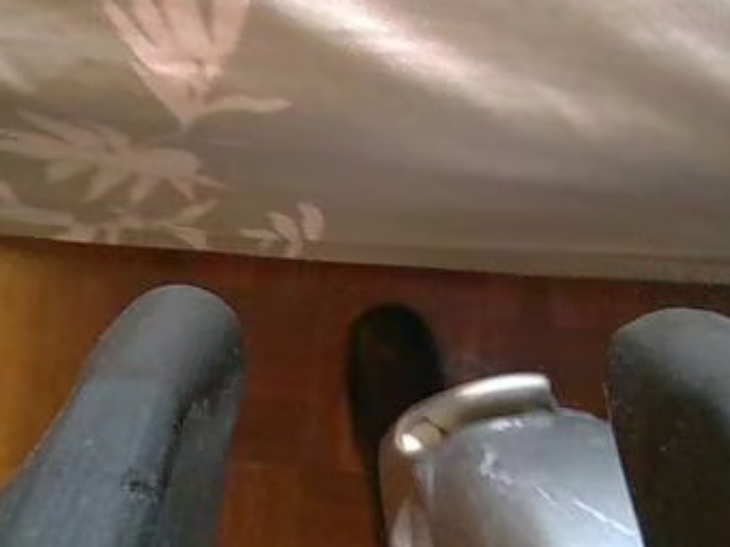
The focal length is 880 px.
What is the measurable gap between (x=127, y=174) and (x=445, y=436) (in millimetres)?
155

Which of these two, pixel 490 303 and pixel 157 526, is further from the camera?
pixel 490 303

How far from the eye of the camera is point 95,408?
0.232ft

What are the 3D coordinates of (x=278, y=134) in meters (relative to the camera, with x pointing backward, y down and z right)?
(-0.277, -0.044, -0.028)

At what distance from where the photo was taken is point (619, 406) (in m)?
0.101

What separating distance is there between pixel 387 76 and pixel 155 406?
198 millimetres

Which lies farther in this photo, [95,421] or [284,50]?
[284,50]

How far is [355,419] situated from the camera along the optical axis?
66.1 cm

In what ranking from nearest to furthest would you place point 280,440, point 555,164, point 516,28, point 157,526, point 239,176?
1. point 157,526
2. point 516,28
3. point 555,164
4. point 239,176
5. point 280,440

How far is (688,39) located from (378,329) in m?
0.434

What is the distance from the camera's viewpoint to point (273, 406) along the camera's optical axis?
0.659m

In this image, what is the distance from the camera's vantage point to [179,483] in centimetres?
6.9

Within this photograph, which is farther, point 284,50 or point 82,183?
point 82,183

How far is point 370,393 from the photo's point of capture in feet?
2.143

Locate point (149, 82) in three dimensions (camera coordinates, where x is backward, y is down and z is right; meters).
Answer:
(-0.262, -0.058, -0.065)

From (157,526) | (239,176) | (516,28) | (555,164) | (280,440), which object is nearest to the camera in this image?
(157,526)

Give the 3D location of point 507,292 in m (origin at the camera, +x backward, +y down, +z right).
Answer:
(-0.660, 0.015, 0.108)

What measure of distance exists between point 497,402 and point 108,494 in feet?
0.858

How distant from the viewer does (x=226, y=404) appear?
3.54 inches

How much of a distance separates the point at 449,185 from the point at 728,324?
0.207 meters

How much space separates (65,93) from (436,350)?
0.435 m

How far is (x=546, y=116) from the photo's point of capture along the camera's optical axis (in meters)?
0.260

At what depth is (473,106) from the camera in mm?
260
